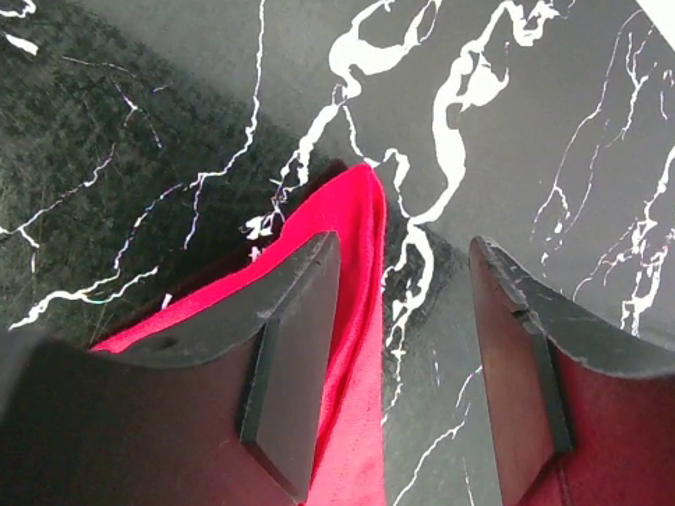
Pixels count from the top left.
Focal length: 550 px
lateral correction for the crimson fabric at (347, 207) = left
